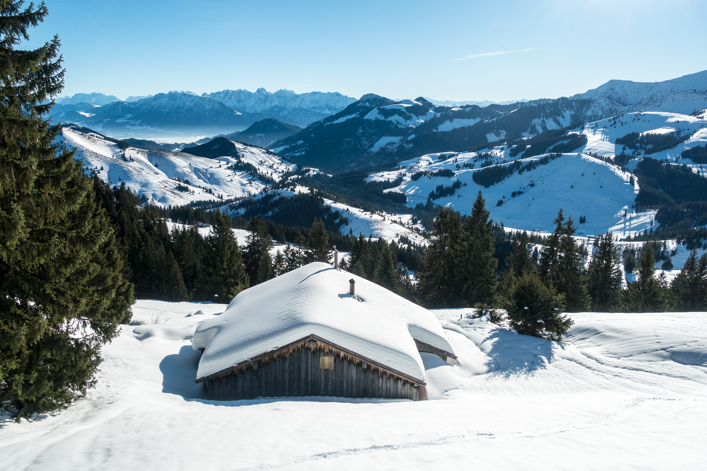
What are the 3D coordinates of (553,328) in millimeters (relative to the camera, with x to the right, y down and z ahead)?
(13155, 6151, 21281)

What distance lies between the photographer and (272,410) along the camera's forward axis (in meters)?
11.2

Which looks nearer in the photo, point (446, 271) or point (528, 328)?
point (528, 328)

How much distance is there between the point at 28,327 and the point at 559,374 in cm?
2186

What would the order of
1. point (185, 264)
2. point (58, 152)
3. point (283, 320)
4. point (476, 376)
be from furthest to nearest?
point (185, 264)
point (476, 376)
point (283, 320)
point (58, 152)

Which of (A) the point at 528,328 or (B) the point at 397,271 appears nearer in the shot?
(A) the point at 528,328

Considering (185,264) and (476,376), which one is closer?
(476,376)

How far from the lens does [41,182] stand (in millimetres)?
8477

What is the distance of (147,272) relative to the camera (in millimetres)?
48438

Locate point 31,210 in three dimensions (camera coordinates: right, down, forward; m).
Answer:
(-8.04, -0.63, 8.09)

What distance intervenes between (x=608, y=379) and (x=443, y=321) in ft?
34.1

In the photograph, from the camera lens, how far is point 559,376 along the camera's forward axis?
17156 millimetres

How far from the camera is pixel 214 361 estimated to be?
535 inches

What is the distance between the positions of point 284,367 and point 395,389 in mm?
4682

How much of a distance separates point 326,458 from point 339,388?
5945 millimetres

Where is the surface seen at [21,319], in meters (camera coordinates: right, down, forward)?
(-8.35, 2.12, 8.14)

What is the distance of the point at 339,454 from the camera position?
7742mm

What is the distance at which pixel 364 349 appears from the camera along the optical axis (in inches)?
523

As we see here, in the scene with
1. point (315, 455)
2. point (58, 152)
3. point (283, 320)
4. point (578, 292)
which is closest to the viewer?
point (315, 455)

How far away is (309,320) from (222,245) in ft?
99.1

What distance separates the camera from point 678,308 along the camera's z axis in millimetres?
48031

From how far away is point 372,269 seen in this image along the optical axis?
67.2m

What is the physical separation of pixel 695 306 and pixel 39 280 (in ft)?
227
